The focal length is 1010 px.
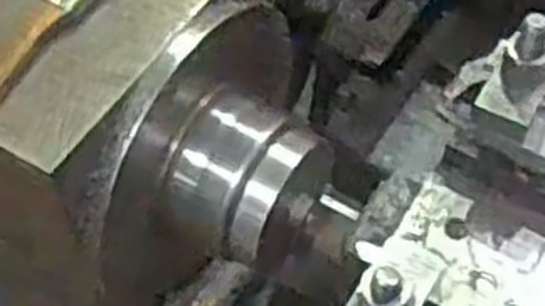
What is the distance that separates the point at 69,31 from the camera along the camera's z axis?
419 millimetres

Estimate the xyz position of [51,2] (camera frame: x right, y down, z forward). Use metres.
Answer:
(-0.094, -0.064, 0.424)

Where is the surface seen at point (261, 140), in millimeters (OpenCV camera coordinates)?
(-5, -6, 443)

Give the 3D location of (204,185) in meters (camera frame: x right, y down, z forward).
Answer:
(-0.029, 0.014, 0.437)

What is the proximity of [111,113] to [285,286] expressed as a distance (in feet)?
0.70

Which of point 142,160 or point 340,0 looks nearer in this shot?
point 142,160

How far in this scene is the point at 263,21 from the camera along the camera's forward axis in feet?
1.55

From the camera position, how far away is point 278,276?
58.0cm

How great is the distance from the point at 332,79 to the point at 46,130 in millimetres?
408

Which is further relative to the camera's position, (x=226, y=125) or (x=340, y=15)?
(x=340, y=15)

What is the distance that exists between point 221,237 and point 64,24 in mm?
114

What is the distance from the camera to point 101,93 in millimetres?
406

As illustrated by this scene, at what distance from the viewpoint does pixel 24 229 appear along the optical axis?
62.6 cm

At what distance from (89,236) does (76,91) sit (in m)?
0.06

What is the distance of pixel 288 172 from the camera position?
0.44 m

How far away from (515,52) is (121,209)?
0.19 m

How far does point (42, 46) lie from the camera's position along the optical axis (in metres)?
0.41

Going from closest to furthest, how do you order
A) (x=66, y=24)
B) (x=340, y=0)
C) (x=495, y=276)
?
1. (x=66, y=24)
2. (x=495, y=276)
3. (x=340, y=0)

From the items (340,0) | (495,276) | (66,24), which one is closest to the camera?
(66,24)

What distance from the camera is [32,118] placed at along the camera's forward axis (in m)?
0.40

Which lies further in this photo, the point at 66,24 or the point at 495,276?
the point at 495,276

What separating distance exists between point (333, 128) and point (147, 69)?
1.265 ft

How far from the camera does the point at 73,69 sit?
0.41m
